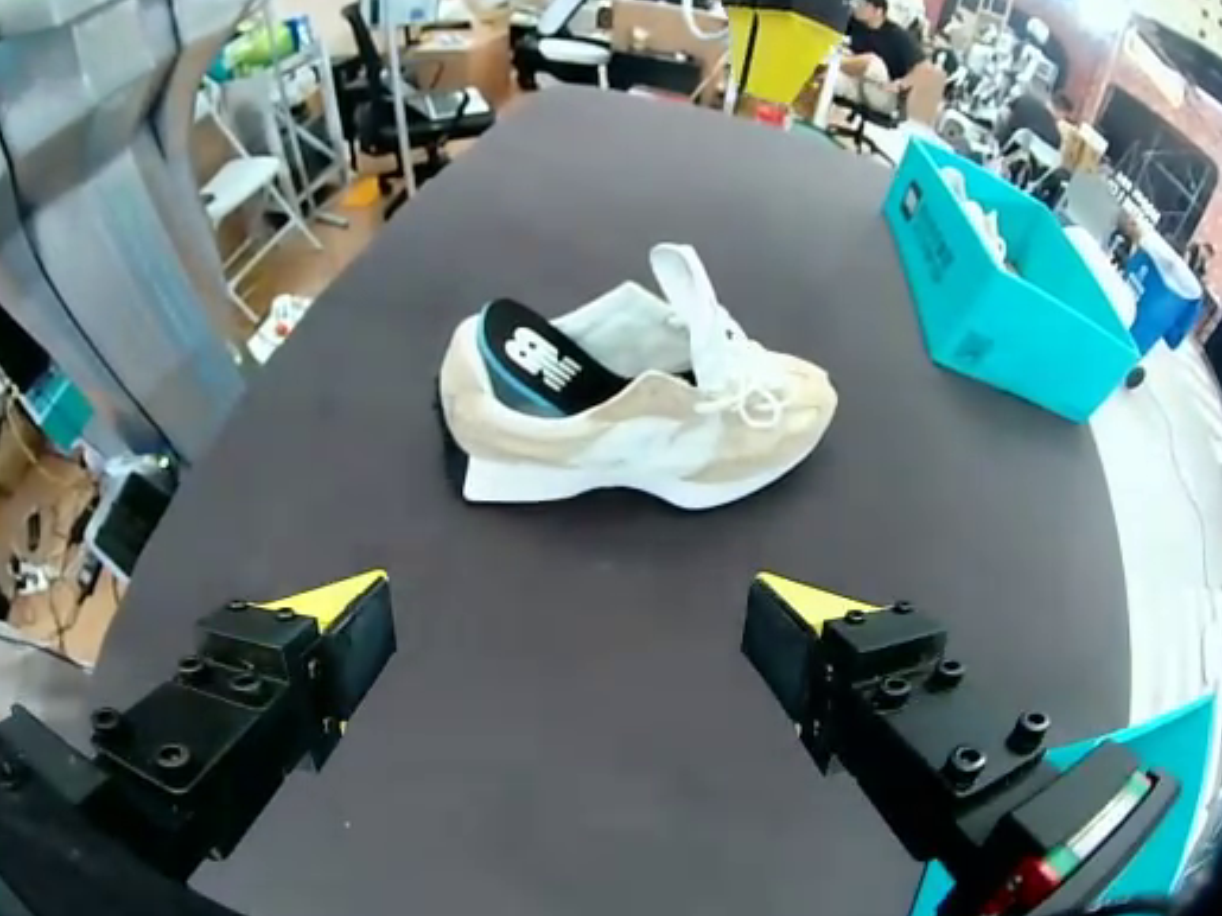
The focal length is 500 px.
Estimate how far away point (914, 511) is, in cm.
34.1
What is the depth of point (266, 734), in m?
0.048
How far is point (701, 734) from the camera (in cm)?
24.9
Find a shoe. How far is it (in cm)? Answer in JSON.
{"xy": [646, 392], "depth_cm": 26.9}
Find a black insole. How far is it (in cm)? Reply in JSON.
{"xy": [546, 376], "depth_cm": 29.7}
